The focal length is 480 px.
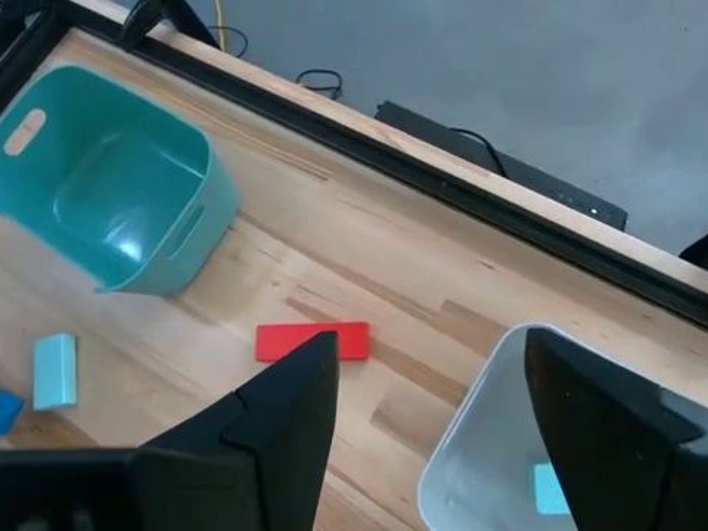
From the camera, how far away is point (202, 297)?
43.3cm

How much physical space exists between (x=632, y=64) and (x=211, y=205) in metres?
1.403

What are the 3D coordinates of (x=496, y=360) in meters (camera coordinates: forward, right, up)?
(0.304, 0.093, -0.062)

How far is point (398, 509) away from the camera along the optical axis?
348mm

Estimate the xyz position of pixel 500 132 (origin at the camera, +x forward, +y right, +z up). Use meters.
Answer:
(1.341, 0.422, 0.383)

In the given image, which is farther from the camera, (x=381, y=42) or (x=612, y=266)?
(x=381, y=42)

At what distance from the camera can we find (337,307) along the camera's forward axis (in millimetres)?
402

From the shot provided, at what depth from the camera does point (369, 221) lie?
41.7 cm

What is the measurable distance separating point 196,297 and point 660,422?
414 mm

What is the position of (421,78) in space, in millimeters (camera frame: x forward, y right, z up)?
(1450, 207, 571)

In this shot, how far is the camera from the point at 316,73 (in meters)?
1.539

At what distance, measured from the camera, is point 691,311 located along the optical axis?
329 mm

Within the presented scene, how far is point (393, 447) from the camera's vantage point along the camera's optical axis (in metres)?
0.361

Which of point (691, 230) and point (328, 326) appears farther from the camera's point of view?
point (691, 230)

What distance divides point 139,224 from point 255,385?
1.423 feet

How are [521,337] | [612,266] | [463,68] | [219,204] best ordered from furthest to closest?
[463,68] > [219,204] > [612,266] > [521,337]

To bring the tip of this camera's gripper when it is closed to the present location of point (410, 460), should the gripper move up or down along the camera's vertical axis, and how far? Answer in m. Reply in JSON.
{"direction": "down", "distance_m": 0.128}

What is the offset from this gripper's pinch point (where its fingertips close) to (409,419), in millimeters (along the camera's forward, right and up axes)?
(256, 23, -100)

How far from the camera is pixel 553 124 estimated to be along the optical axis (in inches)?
51.64

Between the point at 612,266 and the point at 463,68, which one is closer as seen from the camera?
the point at 612,266

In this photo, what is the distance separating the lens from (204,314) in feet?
1.404

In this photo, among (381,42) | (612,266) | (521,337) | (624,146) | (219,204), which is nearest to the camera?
(521,337)

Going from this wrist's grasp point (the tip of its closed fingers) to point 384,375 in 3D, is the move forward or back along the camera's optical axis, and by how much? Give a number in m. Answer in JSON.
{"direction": "forward", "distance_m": 0.270}

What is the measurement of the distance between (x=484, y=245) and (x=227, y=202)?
221 millimetres

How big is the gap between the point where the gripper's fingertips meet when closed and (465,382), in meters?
0.272

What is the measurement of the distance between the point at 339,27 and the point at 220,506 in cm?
172.8

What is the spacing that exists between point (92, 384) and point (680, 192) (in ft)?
4.419
